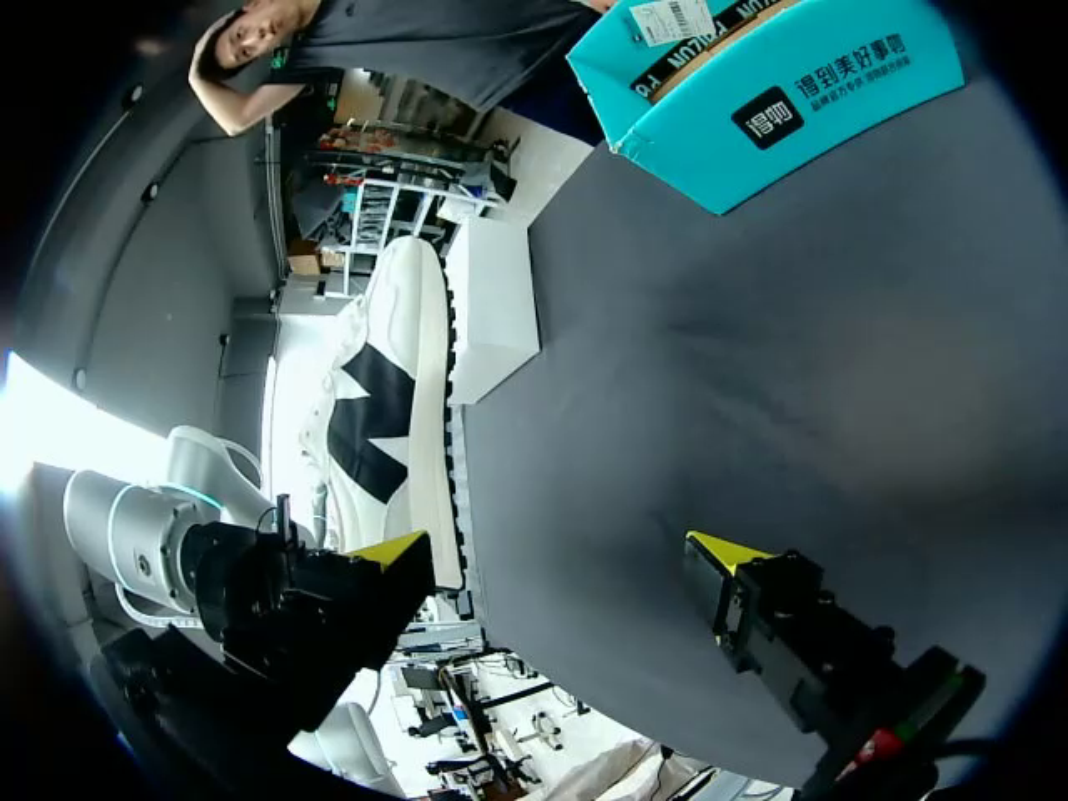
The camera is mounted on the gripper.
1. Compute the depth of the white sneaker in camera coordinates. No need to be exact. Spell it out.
two hundred two millimetres
